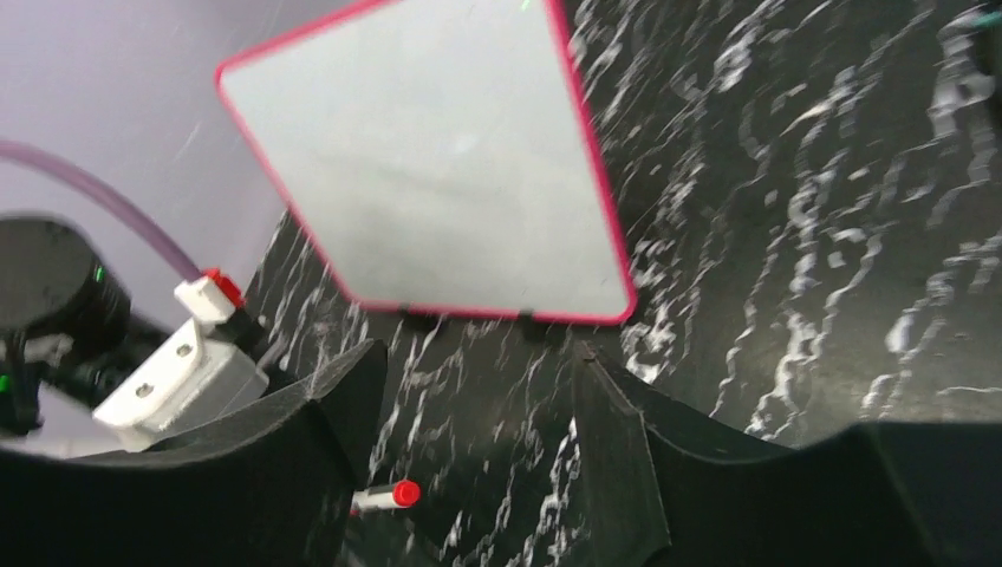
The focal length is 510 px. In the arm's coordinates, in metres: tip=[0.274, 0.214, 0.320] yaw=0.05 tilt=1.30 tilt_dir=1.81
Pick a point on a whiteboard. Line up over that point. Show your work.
Whiteboard: pixel (408, 111)
Going straight down, the gripper lands at: (706, 429)
Error right in the image: about -0.138 m
Error up in the image: about 0.222 m
Image right, in the arm's axes = (cos(yaw), sin(yaw)) = (cos(0.05), sin(0.05)) = (0.999, 0.050)
Image up, in the arm's axes = (-sin(yaw), cos(yaw)) = (-0.050, 0.999)
Move = error right * image right + error up * image up = -0.138 * (0.999, 0.050) + 0.222 * (-0.050, 0.999) = (-0.149, 0.215) m
Goal = tip + move = (0.274, 0.214) + (-0.149, 0.215) = (0.125, 0.429) m
Distance to move = sqrt((-0.149)^2 + 0.215^2) = 0.262 m
Lined up already (within 0.02 m)? 0.262 >= 0.02, so no
